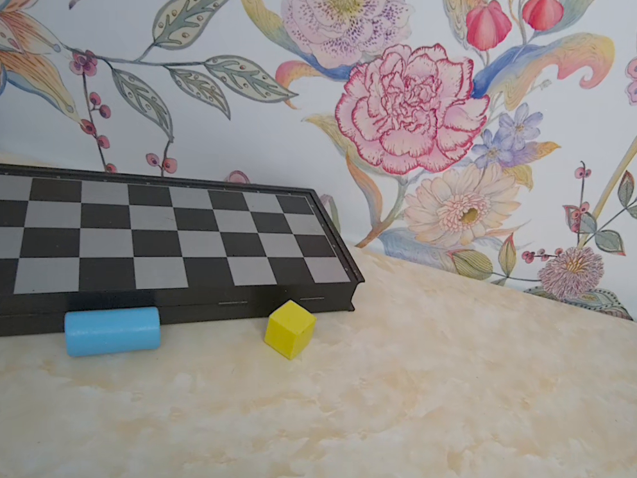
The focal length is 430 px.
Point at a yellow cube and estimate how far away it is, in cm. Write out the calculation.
Location: (290, 322)
Edges: (275, 349), (303, 308)
Size in the image = sqrt((303 - 275)^2 + (349 - 308)^2) = 50 px
Actual size: about 4.0 cm
Depth = focal length * actual size / size in the image = 430 * 4.0 / 50 = 34.4 cm
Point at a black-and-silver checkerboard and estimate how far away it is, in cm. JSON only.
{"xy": [51, 242], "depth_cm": 32.3}
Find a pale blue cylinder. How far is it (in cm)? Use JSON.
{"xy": [98, 333], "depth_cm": 29.6}
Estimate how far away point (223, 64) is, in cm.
42.5
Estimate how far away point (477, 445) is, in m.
0.362
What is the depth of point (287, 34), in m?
0.412
